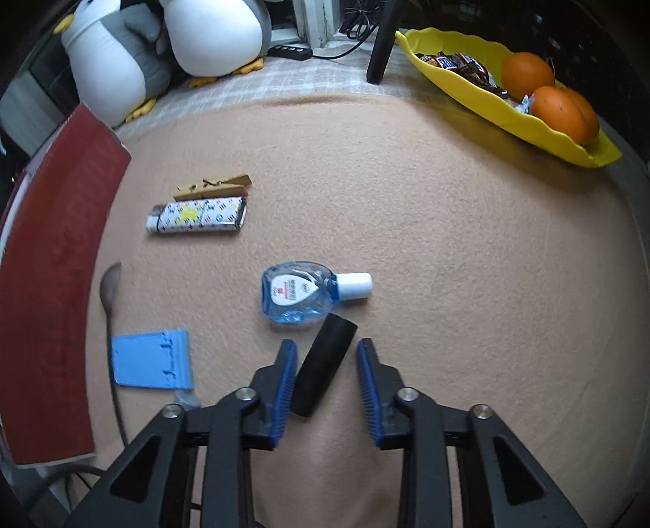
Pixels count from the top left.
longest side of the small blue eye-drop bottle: 0.055 meters
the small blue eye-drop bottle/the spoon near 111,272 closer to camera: The small blue eye-drop bottle
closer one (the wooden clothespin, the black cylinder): The black cylinder
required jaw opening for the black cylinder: 0.016 meters
